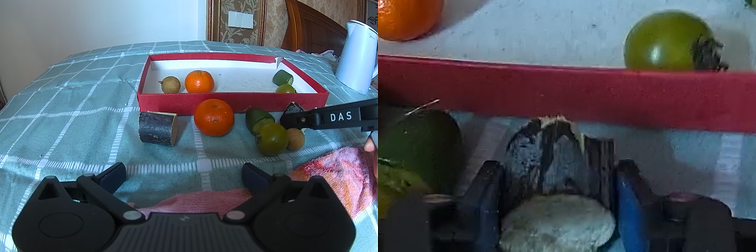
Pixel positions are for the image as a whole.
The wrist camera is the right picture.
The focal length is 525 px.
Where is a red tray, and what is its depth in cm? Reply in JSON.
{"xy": [703, 105], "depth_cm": 16.7}
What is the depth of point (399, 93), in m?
0.210
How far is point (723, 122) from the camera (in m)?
0.172
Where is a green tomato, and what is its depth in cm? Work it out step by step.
Position in the image: (669, 42)
Opposite edges: (625, 41), (717, 41)
Apparent size = 717 - 625 = 92 px
Actual size ≈ 3.3 cm
Depth = focal length * actual size / apparent size = 525 * 3.3 / 92 = 18.8 cm
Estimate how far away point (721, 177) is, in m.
0.165
